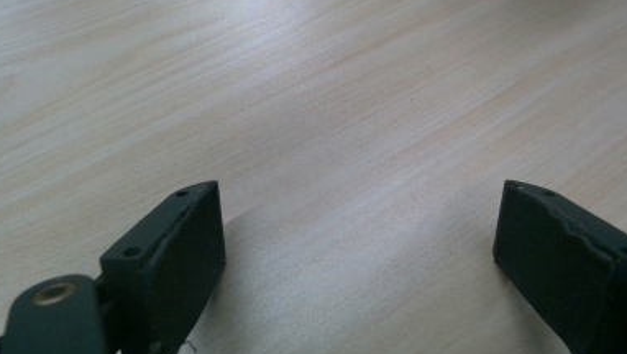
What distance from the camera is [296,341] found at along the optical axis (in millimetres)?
98

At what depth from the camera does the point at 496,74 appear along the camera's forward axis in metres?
0.14

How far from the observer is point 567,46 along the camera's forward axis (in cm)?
14.9

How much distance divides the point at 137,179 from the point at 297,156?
0.180ft

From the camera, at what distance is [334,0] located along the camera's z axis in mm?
166

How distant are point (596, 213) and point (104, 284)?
0.452 ft

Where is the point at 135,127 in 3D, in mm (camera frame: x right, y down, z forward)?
(-65, -18, 132)

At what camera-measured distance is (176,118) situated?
0.440 ft

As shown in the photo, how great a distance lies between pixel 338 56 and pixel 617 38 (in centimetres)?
12.2

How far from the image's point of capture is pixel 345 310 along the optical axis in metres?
0.10

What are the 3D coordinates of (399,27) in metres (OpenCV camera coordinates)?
(0.038, -0.066, 0.156)

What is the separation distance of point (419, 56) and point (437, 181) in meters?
0.06

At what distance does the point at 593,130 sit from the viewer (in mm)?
127

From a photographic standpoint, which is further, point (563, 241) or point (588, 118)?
point (588, 118)

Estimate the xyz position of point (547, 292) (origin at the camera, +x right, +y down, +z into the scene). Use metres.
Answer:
(0.050, 0.025, 0.073)

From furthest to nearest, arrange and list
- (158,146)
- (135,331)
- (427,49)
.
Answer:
1. (427,49)
2. (158,146)
3. (135,331)

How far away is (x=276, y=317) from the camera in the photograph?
0.10 m

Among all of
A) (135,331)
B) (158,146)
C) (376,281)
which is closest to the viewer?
(135,331)

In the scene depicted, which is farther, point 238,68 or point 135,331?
point 238,68

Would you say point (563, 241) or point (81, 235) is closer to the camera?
point (563, 241)

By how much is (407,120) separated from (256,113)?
56 millimetres

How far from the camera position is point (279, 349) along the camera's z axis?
0.10 meters

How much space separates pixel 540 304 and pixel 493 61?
0.347 ft
